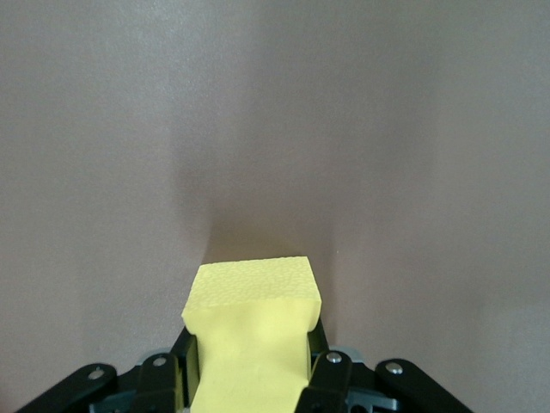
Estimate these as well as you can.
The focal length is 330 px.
Query: Roughly how far is the point at (266, 125) from the yellow foam cube @ (251, 330) in the actual scene? Use inches.
Result: 4.3 in.
Query: Roughly how far is the point at (477, 292) from the point at (526, 255) in the actual scene? Use inches.
Result: 1.5 in.
Query: Roughly how far is the point at (159, 385) from the point at (310, 166) in the actual scene? Use inches.
Result: 5.1 in.
Query: Roughly how far is the point at (168, 248) from the point at (22, 205) in the actual scene? Use inches.
Result: 3.2 in.
Query: I want to know how far the yellow foam cube @ (251, 330) is from the camera. Use inches.
Result: 5.2 in.
Query: Is the camera closer to the point at (159, 385) than to the point at (477, 292)? (yes/no)
Result: Yes.
